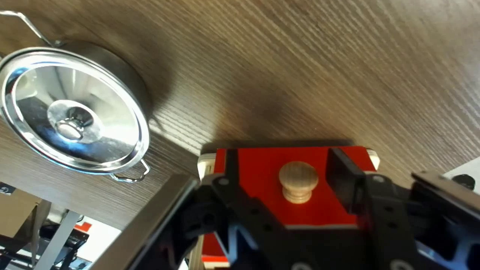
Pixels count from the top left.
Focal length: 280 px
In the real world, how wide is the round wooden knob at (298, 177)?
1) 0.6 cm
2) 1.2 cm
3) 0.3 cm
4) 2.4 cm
4
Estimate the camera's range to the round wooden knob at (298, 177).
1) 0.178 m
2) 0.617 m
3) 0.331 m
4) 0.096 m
1
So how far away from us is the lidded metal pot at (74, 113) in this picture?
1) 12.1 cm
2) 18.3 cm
2
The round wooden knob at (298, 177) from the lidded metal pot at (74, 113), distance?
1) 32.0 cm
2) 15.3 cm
2
